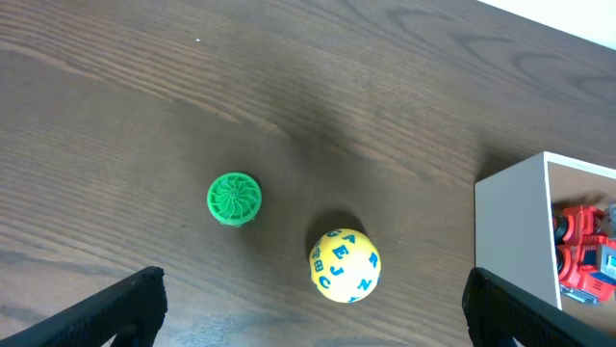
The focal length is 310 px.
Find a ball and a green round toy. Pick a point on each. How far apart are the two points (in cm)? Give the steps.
Ball: pixel (345, 258), depth ≈ 26.4 cm
Green round toy: pixel (234, 193), depth ≈ 30.4 cm
Difference in the image plane ≈ 11.6 cm
Depth difference = 30.4 - 26.4 = 4.0 cm
Distance = sqrt(difference in the image plane^2 + depth difference^2) = sqrt(11.6^2 + 4.0^2) = 12.3 cm
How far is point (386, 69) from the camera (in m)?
0.427
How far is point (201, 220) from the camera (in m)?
0.315
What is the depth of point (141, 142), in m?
0.331
